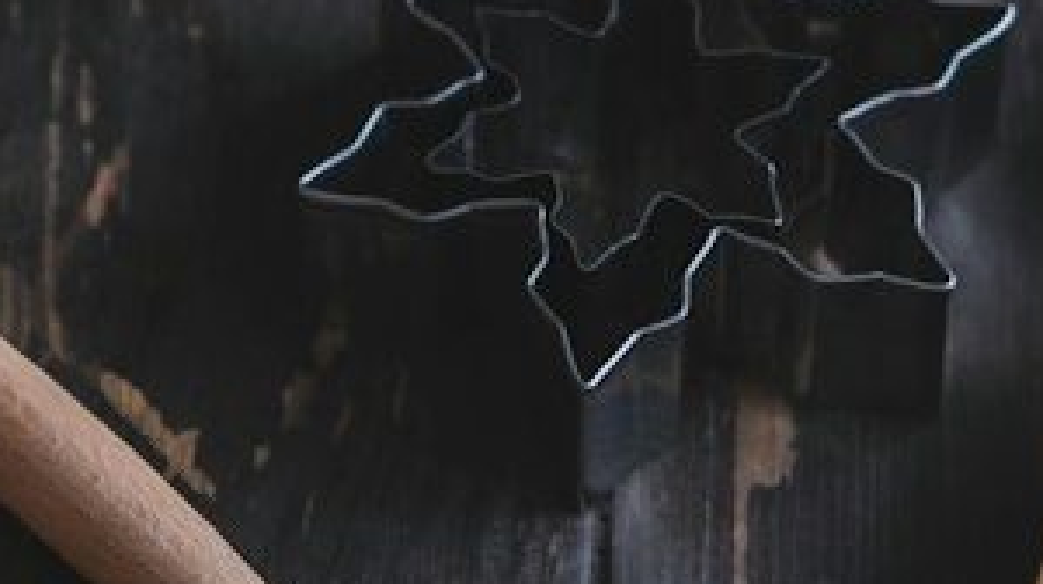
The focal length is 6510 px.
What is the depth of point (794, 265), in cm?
82.2
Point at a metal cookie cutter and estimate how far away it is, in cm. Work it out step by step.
Position in the image: (672, 154)
Edge pixels: (394, 57), (950, 272)
Size in pixels = sqrt((950 - 394)**2 + (272 - 57)**2) = 596 px
Physical size ~ 7.8 cm
Distance from the camera = focal length * physical size / size in pixels = 6510 * 7.8 / 596 = 85.2 cm
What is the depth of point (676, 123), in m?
0.866
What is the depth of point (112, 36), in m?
0.890
